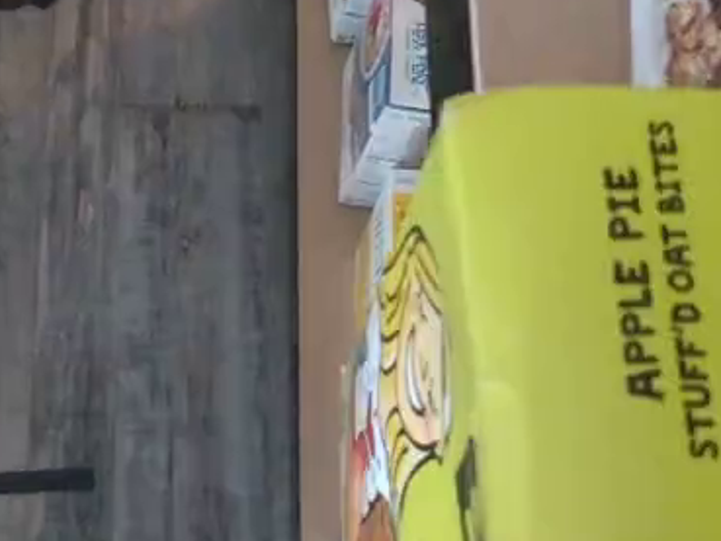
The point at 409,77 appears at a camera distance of 86.4 cm.
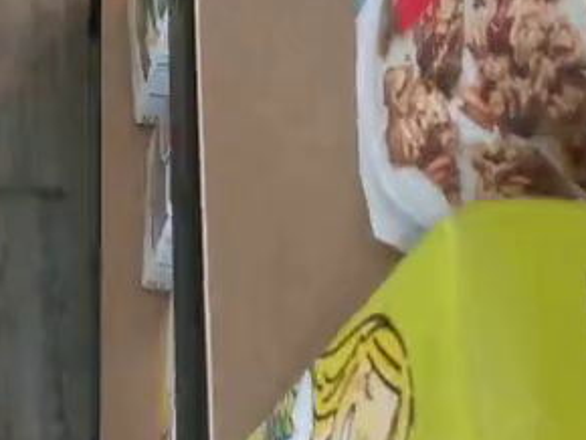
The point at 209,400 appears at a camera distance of 31.8 cm.
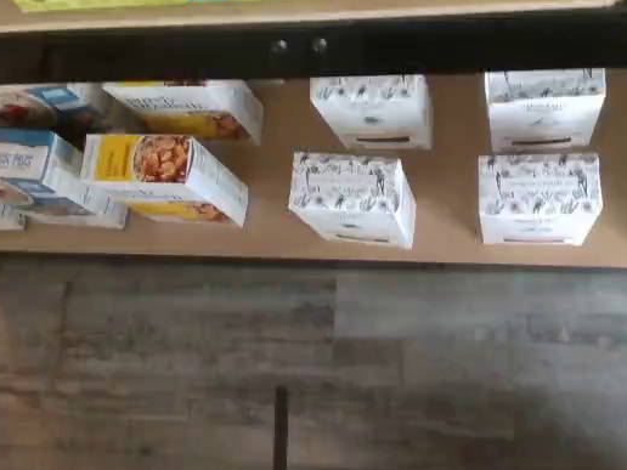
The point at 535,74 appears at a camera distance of 76.3 cm.
